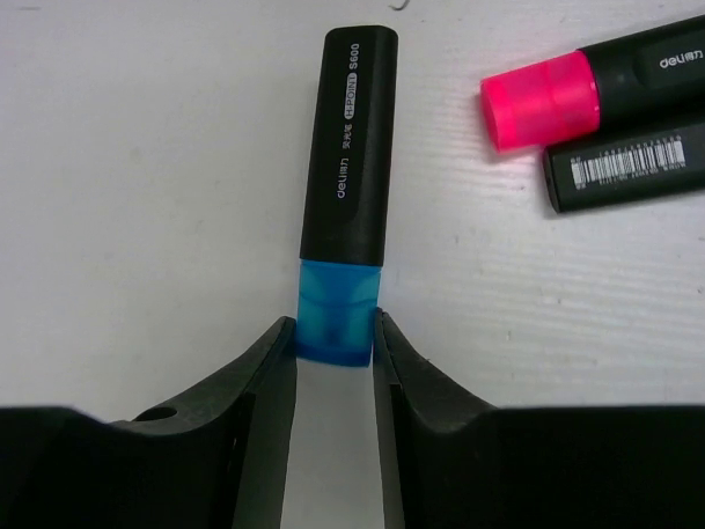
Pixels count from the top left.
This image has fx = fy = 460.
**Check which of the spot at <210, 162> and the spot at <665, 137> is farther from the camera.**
The spot at <210, 162>

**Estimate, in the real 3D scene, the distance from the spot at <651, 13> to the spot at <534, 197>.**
About 2.8 inches

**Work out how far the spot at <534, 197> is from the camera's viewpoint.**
About 6.3 inches

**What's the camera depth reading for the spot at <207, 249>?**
About 7.2 inches

